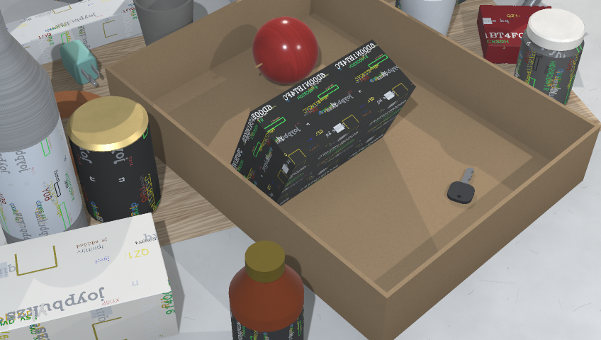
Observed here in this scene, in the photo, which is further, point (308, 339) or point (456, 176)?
point (456, 176)

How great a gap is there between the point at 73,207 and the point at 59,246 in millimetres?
52

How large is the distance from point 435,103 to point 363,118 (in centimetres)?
18.3

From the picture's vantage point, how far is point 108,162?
0.792 meters

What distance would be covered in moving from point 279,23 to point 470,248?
0.341 meters

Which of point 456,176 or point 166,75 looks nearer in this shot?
point 456,176

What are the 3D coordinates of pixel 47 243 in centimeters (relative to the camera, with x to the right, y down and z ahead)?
(-21.9, 6.3, 76.2)

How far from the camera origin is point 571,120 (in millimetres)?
869

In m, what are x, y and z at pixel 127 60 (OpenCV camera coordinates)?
(-0.181, -0.115, 0.925)

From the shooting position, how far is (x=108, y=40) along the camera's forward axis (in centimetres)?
106.0

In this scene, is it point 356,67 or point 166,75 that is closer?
point 356,67

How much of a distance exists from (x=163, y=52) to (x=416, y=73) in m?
0.288

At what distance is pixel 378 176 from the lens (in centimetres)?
90.3

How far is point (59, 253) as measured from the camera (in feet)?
2.473

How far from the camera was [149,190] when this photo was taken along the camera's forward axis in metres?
0.845

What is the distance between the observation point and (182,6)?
37.41 inches

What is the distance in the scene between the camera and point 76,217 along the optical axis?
0.811 meters
